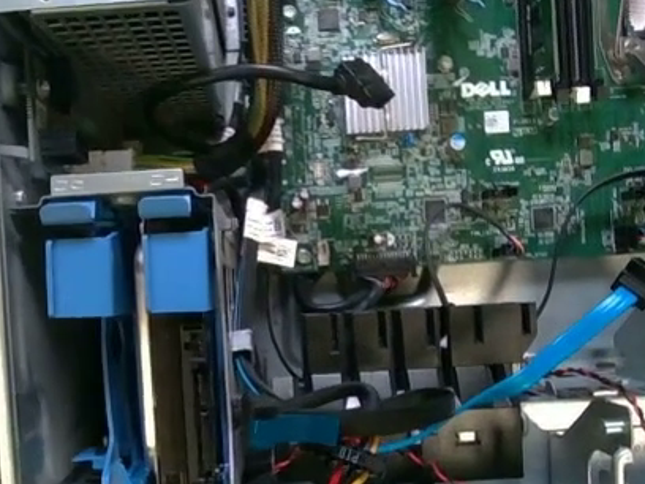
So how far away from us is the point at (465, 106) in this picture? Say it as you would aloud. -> Three hundred fifty-six millimetres.
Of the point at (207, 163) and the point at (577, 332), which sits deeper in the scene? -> The point at (207, 163).
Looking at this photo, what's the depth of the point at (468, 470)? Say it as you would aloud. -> Two hundred fifty-nine millimetres.
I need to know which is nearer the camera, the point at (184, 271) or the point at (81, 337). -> The point at (184, 271).
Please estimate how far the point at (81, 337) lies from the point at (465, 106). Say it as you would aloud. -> Two hundred thirty-six millimetres.
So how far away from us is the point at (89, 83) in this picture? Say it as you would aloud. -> Two hundred fifty-two millimetres.
